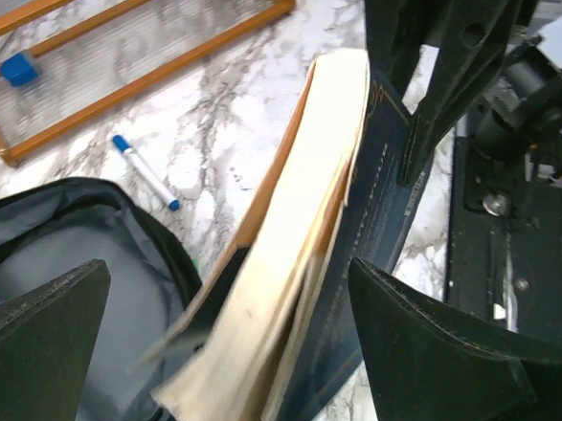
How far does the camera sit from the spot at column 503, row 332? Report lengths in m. 0.09
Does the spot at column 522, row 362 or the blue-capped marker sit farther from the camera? blue-capped marker
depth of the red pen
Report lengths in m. Not in view.
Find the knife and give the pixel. No knife in view.
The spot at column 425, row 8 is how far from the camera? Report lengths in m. 0.21
